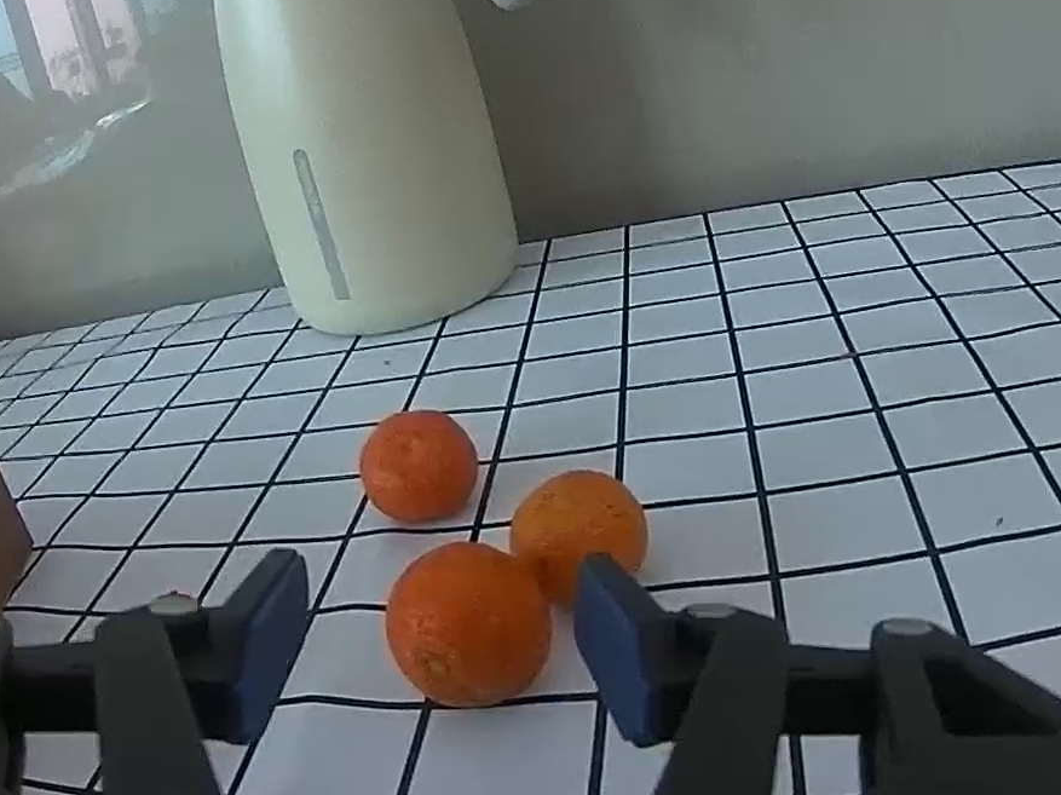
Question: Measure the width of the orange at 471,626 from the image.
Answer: 3.9 cm

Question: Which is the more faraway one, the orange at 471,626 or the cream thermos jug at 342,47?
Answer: The cream thermos jug

